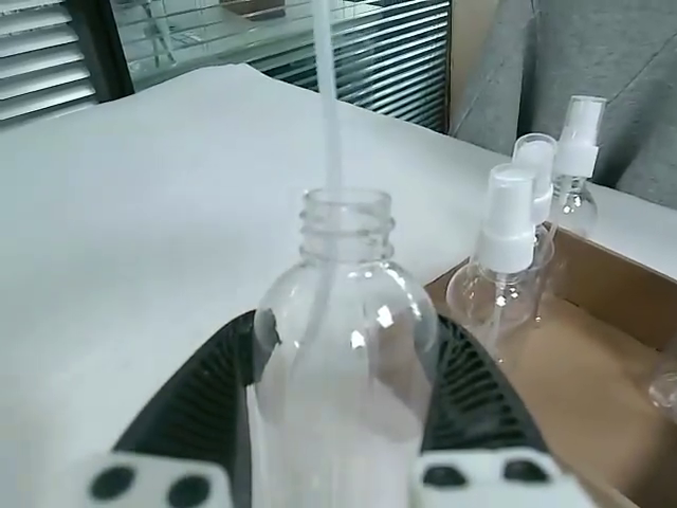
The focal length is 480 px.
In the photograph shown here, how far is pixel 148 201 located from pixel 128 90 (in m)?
0.309

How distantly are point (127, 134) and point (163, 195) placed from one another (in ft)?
0.512

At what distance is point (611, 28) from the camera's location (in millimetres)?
404

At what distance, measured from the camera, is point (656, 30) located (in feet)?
1.253

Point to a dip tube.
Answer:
(330, 95)

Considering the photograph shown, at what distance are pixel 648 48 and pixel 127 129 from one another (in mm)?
552

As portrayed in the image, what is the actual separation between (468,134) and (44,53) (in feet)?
1.737

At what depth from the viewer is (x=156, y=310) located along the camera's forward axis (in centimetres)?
34.8

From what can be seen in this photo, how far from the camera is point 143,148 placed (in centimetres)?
54.7

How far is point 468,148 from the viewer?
1.816ft

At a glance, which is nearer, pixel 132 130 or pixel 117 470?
pixel 117 470

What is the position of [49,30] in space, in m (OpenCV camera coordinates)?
(-0.371, -0.280, 0.592)

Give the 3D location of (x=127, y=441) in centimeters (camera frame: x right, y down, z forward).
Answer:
(-3.7, 3.2, 8.1)

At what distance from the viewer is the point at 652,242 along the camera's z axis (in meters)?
0.419

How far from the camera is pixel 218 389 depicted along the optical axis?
9.8 centimetres

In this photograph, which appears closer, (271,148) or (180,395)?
(180,395)

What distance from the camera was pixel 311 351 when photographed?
112 mm

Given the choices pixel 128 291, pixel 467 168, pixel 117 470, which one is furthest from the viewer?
pixel 467 168
